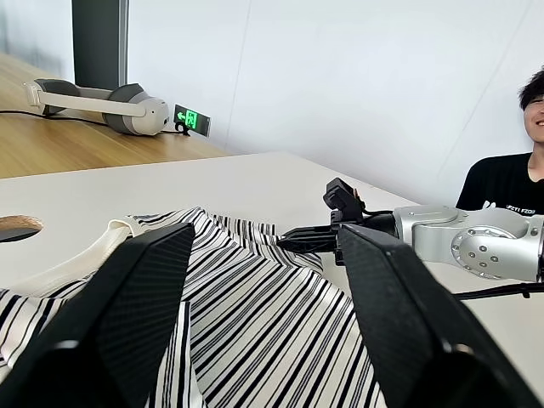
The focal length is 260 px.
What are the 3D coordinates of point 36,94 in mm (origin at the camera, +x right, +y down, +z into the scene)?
(-478, -249, 511)

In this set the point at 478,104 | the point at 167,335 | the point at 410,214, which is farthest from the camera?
the point at 478,104

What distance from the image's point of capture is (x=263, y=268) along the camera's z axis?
0.955 ft

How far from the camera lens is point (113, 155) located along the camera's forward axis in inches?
18.98

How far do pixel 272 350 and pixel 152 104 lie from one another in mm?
626

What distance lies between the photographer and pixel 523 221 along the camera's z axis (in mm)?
247

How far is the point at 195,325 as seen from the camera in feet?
0.683

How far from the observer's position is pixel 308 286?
284 mm

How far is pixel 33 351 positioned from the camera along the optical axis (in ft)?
0.149

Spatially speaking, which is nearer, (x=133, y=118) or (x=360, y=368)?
(x=360, y=368)

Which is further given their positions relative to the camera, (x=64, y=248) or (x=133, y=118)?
(x=133, y=118)

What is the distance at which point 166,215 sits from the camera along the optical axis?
0.334m

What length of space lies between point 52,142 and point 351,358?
0.577m

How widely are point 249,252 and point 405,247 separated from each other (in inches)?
9.94

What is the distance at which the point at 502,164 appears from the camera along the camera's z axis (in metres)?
0.776

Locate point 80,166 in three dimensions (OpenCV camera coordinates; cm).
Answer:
(-30.5, -8.2, 40.7)

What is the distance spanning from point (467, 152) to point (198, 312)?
1118mm
